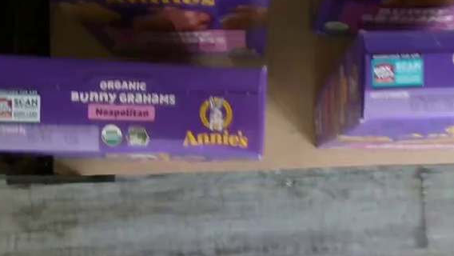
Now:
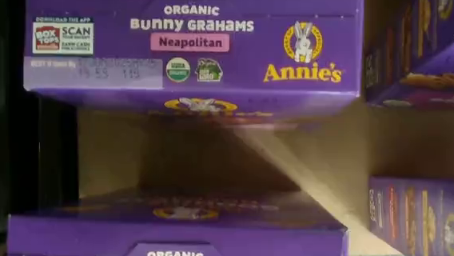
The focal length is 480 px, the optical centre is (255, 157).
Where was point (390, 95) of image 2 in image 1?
[327, 14]
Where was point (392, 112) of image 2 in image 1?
[334, 41]
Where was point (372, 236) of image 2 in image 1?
[317, 150]
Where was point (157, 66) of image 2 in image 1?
out of view
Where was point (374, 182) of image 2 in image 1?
[317, 98]
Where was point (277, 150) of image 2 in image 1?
hidden
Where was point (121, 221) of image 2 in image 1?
[78, 59]
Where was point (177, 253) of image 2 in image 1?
[124, 84]
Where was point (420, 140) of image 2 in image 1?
hidden
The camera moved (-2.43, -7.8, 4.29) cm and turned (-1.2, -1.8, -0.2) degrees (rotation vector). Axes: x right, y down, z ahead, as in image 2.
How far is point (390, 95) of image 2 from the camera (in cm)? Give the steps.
Same point in image 1: (327, 14)
Lens distortion: small
Without the rotation = (327, 14) rotated by (1.2, 1.8, 0.2) degrees = (344, 2)
Shift in y = 2 − 95 = -93 px
Pixels from centre = 2 − 157 = -155 px
Depth = (focal length × move down − pixels from centre × move ahead) / shift = (480 × (-7.8) − (-155) × 4.29) / (-93) = (-3744 − (-664.95)) / (-93) = -3079.05 / (-93) = 33.1 cm
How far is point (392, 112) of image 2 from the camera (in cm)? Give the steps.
Same point in image 1: (334, 41)
Lens distortion: small
Without the rotation = (334, 41) rotated by (1.2, 1.8, 0.2) degrees = (350, 30)
Shift in y = 30 − 112 = -82 px
Pixels from centre = 30 − 157 = -127 px
Depth = (focal length × move down − pixels from centre × move ahead) / shift = (480 × (-7.8) − (-127) × 4.29) / (-82) = (-3744 − (-544.83)) / (-82) = -3199.17 / (-82) = 39.0 cm
